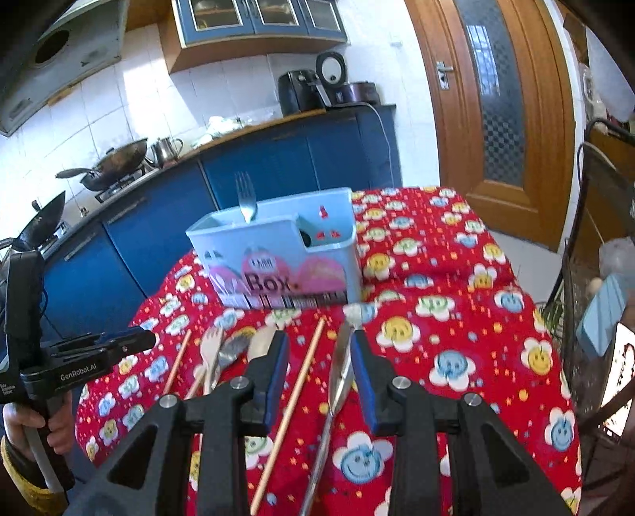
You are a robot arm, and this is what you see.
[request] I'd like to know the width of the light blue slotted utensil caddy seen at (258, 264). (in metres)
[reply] ~0.128 metres
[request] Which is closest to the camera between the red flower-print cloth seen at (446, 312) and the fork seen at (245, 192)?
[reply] the red flower-print cloth
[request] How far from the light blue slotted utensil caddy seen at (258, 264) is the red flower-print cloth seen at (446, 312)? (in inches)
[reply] ~7.7 inches
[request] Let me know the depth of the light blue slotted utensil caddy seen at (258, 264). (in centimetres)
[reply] ~24.8 centimetres
